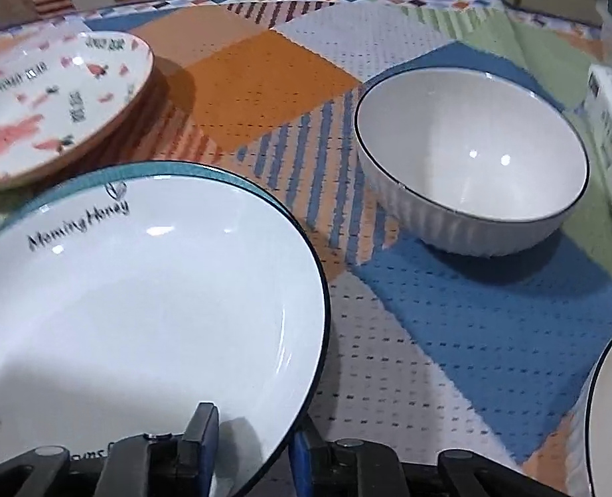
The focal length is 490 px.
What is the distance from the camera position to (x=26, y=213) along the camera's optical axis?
0.225m

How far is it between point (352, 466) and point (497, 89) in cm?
23.8

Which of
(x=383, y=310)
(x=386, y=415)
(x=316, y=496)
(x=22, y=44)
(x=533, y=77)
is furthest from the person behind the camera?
(x=22, y=44)

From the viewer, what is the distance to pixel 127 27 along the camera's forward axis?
0.458m

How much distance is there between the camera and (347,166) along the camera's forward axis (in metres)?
0.300

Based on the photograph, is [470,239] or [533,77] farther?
[533,77]

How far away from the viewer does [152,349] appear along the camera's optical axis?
188 millimetres

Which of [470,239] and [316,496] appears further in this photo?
[470,239]

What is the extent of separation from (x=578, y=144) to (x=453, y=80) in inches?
3.13

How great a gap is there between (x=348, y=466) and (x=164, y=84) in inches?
14.06

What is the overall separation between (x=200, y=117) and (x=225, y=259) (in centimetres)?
17.7

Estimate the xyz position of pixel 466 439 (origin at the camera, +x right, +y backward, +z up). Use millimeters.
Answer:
(71, -192, -79)

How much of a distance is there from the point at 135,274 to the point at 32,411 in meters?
0.076

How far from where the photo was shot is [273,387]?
0.488ft

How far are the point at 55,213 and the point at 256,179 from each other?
0.120m

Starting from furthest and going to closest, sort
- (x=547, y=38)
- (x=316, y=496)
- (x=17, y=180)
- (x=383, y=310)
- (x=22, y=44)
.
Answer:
(x=22, y=44) > (x=547, y=38) > (x=17, y=180) > (x=383, y=310) > (x=316, y=496)

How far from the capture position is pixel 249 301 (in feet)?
0.597

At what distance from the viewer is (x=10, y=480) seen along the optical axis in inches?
2.71

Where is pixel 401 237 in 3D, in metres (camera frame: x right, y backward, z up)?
(0.052, -0.263, 0.006)

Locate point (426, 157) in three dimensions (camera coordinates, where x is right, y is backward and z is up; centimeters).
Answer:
(6.8, -27.0, 5.2)

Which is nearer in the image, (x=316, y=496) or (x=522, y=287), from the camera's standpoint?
(x=316, y=496)

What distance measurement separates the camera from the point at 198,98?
0.357 metres

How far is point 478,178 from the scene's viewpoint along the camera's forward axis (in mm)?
265
